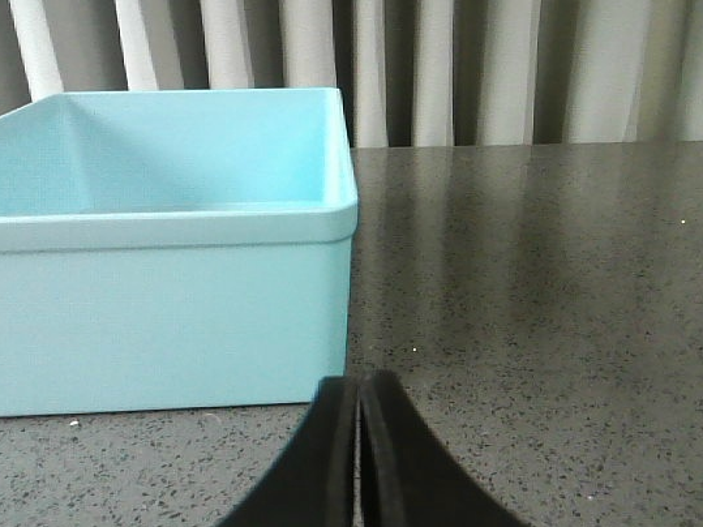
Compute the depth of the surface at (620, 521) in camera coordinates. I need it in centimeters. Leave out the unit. 24.5
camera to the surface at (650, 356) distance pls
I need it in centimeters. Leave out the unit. 34.2
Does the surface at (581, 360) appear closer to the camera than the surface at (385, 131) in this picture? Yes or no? yes
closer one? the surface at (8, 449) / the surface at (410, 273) surface at (8, 449)
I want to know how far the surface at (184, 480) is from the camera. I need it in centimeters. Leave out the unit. 27.3
